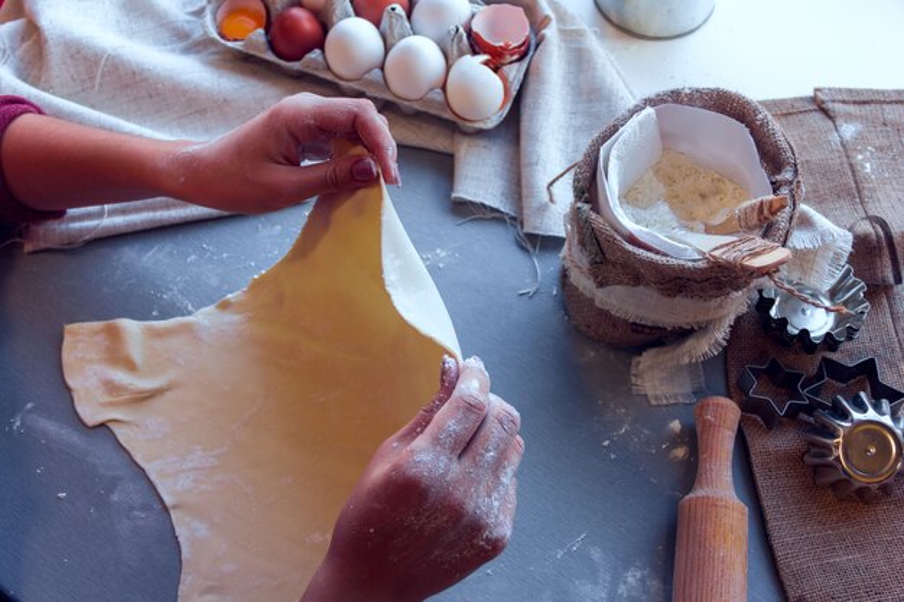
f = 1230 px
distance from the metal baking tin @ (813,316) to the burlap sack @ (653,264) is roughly 8.3 in
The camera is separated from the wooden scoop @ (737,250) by 34.5 in.
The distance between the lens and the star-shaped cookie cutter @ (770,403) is 38.3 in.
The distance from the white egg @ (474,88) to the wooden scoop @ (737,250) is 12.7 in.
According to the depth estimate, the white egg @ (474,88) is 43.1 in from the camera.
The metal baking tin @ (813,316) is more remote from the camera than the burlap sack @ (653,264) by 5.4 in.
